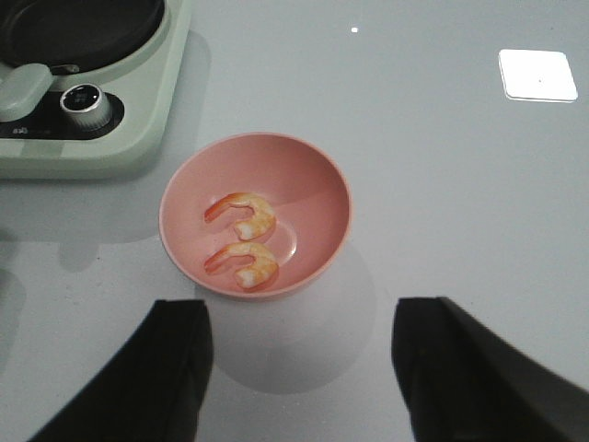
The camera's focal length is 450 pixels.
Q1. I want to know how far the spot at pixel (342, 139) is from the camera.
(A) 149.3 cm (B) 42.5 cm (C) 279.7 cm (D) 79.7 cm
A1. (B) 42.5 cm

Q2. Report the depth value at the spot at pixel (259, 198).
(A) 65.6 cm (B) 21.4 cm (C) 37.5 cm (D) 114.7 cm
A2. (C) 37.5 cm

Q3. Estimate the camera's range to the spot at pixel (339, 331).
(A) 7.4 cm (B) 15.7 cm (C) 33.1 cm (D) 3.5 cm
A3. (C) 33.1 cm

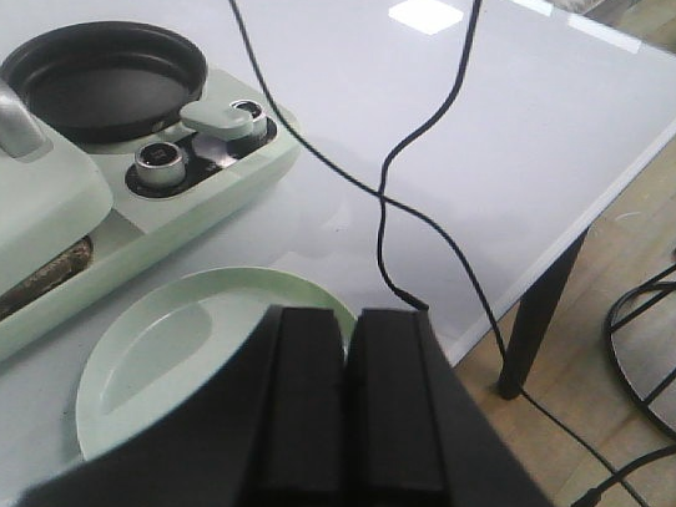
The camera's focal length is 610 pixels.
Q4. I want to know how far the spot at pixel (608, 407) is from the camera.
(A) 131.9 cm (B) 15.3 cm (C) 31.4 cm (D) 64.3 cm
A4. (A) 131.9 cm

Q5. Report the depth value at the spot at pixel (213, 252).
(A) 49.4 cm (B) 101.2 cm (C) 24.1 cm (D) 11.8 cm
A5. (A) 49.4 cm

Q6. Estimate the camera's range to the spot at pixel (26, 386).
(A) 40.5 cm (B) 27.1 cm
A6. (A) 40.5 cm

